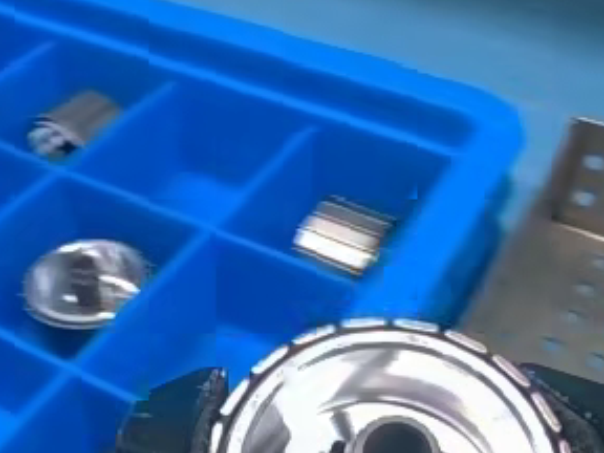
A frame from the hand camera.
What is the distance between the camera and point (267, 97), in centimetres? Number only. 27.7
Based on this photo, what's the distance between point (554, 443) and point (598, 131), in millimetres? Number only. 224
